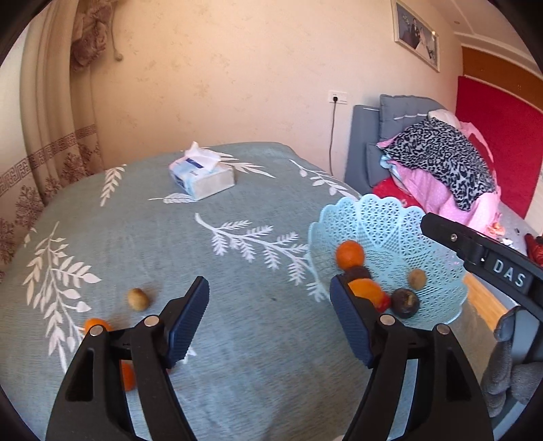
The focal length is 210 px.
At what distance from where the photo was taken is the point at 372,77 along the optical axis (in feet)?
4.015

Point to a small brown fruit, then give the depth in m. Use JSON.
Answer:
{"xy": [417, 279], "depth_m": 0.207}

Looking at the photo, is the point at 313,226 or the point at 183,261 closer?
the point at 313,226

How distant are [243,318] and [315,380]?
97 mm

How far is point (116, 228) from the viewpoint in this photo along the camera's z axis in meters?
0.301

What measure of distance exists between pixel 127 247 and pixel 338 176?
163.8 cm

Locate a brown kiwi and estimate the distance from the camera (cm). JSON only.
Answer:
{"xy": [138, 299], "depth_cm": 18.6}

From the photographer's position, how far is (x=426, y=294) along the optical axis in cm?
19.9

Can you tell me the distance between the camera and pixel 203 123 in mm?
1016

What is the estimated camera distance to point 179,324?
71 millimetres

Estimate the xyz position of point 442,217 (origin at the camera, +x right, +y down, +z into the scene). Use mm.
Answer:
(128, -5, 115)

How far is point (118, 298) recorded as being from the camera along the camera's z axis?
0.200m

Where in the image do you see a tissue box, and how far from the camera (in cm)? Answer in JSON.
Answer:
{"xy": [202, 176], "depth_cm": 35.9}

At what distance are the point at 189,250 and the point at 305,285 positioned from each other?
162 mm

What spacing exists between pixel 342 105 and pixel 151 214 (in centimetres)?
148.2

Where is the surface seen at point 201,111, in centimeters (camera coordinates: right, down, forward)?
(-36.8, -61.2, 97.1)

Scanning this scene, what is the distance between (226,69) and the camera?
89.3cm

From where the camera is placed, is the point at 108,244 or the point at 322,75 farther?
the point at 322,75

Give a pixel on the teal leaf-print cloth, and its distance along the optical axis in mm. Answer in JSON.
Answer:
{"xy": [237, 271], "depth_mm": 252}

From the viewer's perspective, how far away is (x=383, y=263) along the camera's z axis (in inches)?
9.97

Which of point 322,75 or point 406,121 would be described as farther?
point 406,121
